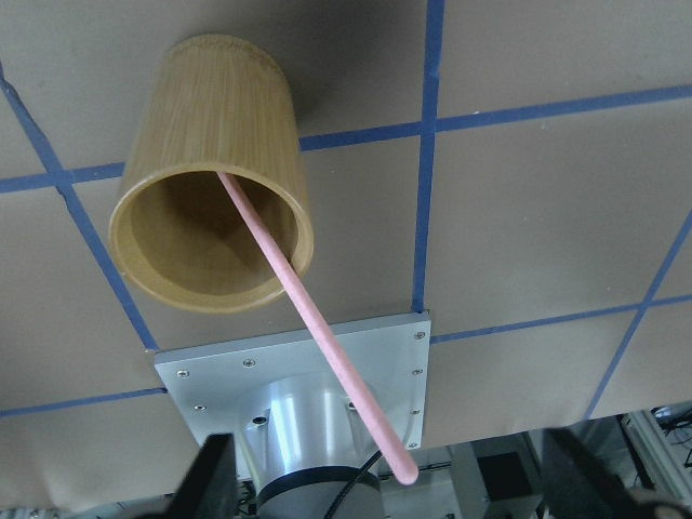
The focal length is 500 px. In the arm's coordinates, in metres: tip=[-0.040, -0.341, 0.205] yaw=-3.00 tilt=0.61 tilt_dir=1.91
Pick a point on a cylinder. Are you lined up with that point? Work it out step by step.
Cylinder: at (220, 108)
Going straight down, the gripper lands at: (317, 134)
Error right in the image ≈ -0.048 m
Error up in the image ≈ 0.054 m
Image right, in the arm's axes = (cos(yaw), sin(yaw)) = (cos(-3.00), sin(-3.00)) = (-0.990, -0.141)
Image up, in the arm's axes = (-sin(yaw), cos(yaw)) = (0.141, -0.990)
Move = error right × image right + error up × image up = -0.048 × (-0.990, -0.141) + 0.054 × (0.141, -0.990) = (0.055, -0.047) m
Goal = tip + move = (-0.040, -0.341) + (0.055, -0.047) = (0.015, -0.388) m
Distance to move = √(0.055² + (-0.047)²) = 0.072 m
Lined up (within 0.02 m)? 0.072 ≥ 0.02, so no
